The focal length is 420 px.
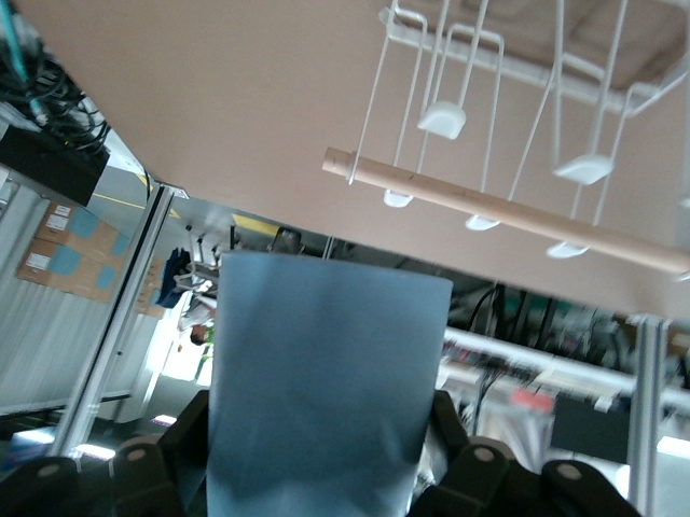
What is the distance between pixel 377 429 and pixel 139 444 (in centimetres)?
6.6

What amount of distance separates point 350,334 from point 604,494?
0.070m

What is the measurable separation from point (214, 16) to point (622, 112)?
38.6 centimetres

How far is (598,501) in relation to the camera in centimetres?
9.1

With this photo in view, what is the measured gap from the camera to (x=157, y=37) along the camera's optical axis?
1.462ft

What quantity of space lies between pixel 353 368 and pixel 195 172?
2.493 ft

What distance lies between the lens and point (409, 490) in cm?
12.7

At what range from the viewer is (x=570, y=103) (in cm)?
38.8

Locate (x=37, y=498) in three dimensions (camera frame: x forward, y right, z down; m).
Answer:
(0.093, -0.070, 0.053)

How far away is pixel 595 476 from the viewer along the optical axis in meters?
0.099

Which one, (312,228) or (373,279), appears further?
(312,228)

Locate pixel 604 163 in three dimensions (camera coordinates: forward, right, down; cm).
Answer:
(20.2, 12.5, -4.9)

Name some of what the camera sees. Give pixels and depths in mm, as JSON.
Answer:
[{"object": "cup", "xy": [323, 367], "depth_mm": 116}]

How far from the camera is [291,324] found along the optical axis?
0.378 ft

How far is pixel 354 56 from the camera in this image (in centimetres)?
40.1

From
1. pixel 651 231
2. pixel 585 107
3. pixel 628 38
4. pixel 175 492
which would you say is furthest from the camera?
pixel 651 231

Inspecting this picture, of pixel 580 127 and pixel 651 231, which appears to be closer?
pixel 580 127

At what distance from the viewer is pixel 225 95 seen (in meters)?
0.520
